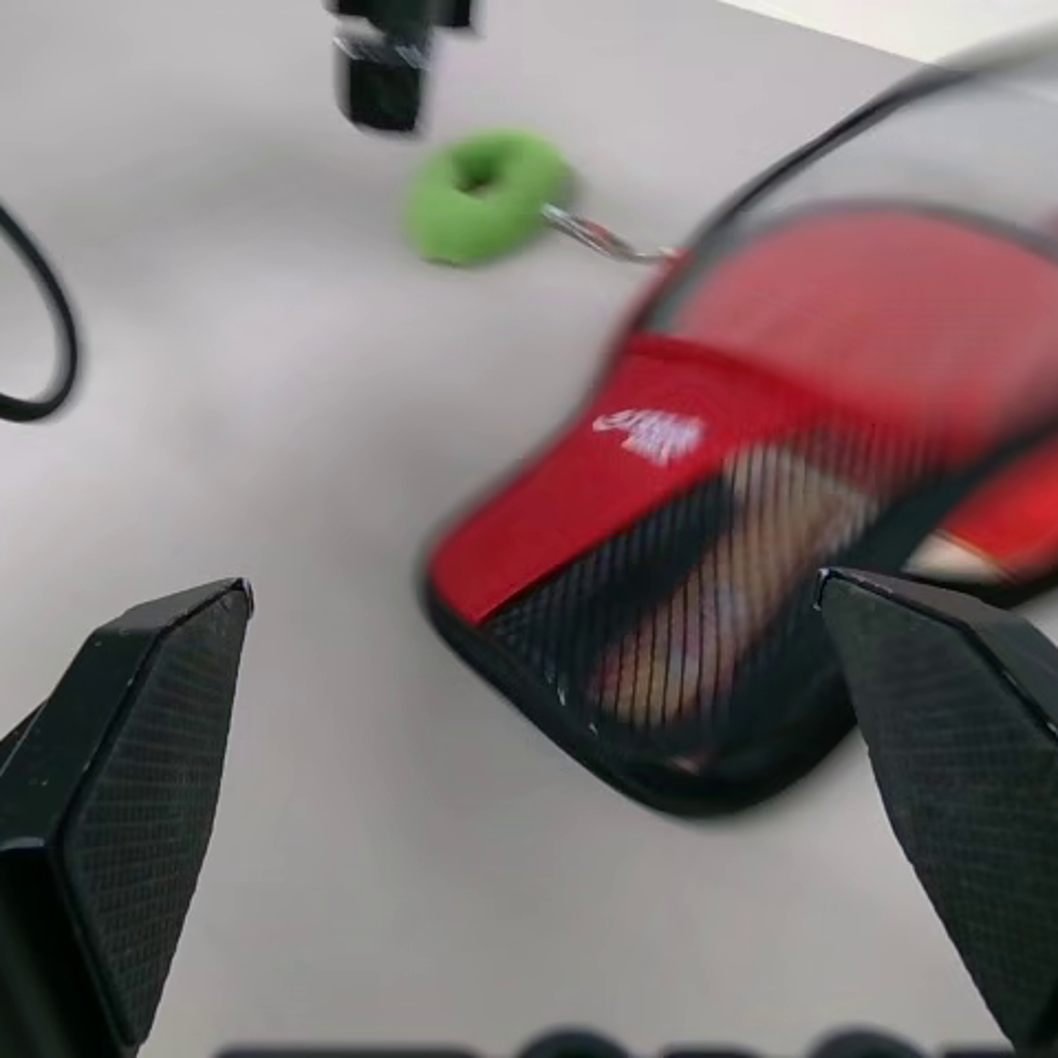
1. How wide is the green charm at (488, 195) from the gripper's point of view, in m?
0.075
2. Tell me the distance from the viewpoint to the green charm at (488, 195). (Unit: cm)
35.3
